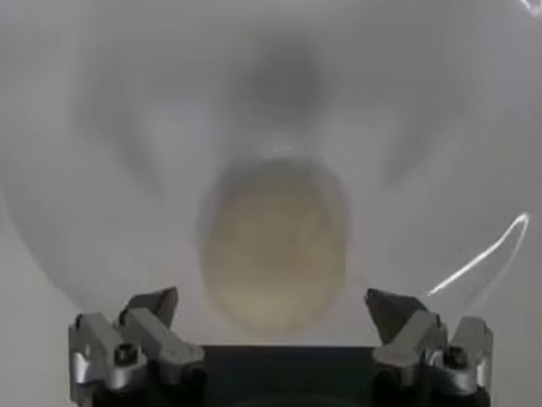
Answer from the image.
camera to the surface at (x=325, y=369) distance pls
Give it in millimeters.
Around 157 mm.
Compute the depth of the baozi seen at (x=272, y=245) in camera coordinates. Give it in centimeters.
28.4 cm.
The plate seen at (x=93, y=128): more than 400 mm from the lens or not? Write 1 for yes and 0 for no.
0
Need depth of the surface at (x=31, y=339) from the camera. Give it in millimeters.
The depth is 280 mm.
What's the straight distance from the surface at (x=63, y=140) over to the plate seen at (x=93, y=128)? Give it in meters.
Roughly 0.017 m in a straight line.
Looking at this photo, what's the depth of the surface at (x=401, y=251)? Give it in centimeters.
Depth: 30.0 cm.
